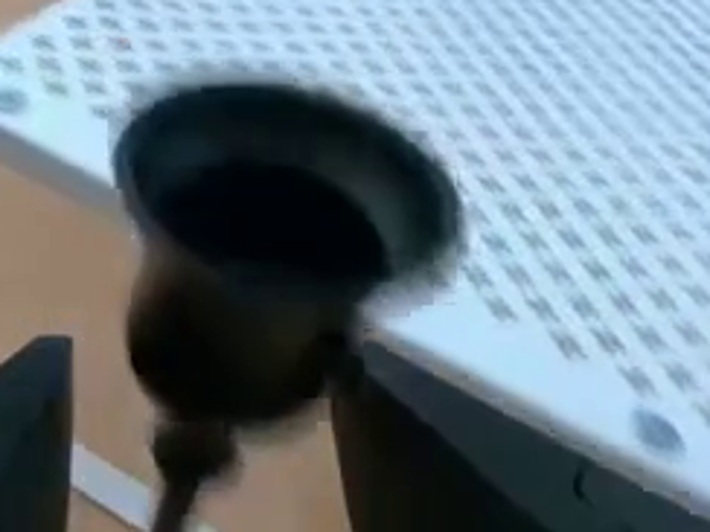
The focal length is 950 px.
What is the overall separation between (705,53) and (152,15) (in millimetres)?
197

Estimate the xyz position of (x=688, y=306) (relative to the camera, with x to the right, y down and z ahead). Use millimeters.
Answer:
(77, 9, 252)

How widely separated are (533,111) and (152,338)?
22.8 cm

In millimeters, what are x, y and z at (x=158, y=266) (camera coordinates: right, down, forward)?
(-18, 0, 88)

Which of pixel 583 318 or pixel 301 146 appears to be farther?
pixel 583 318

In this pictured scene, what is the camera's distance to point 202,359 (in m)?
0.092

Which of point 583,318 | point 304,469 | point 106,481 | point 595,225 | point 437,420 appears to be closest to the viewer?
point 437,420

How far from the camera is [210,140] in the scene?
0.317ft

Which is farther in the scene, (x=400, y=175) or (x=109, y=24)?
(x=109, y=24)

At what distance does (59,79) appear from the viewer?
0.247 m

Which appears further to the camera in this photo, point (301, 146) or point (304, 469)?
point (304, 469)

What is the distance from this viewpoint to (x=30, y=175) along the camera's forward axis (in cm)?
23.1

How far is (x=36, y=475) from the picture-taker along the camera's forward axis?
7.8cm

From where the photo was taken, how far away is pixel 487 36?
0.334m

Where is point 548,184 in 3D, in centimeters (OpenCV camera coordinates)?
(5.0, -2.3, 27.5)

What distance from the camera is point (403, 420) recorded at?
89 millimetres

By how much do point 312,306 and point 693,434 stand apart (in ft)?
0.504

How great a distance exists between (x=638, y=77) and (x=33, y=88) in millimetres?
200

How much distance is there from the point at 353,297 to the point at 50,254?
0.321m

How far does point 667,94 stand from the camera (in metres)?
0.333

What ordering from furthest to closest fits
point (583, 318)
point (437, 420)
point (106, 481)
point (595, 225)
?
1. point (106, 481)
2. point (595, 225)
3. point (583, 318)
4. point (437, 420)

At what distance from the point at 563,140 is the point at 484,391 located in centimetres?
10.7

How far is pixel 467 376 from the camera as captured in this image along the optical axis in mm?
215
